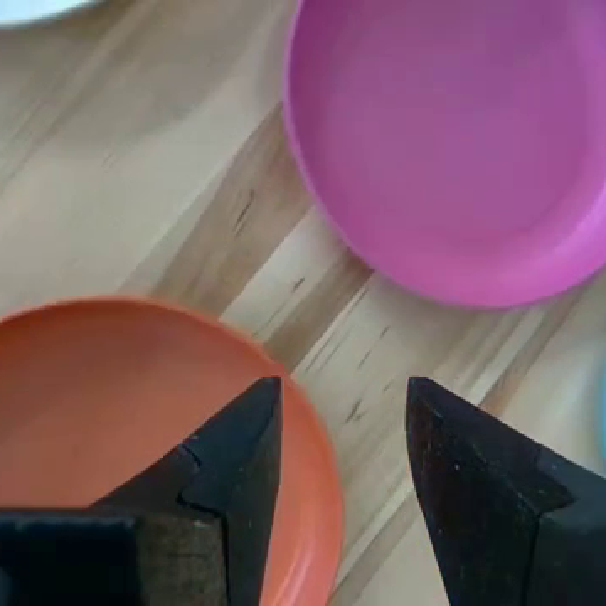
Find how much the pink plate near (483, 108) is above or below the end effector axis, per the wrist camera. -> up: 5.6 centimeters
Compared with the jaws, is the orange plate near (71, 393) on the left or the right? -> left
Where along the depth axis is the orange plate near (71, 393), counting from the camera? -> 24.3 centimeters
How far should I advance the hand so its fingertips are level with the pink plate near (483, 108)? -> 19.8 centimeters
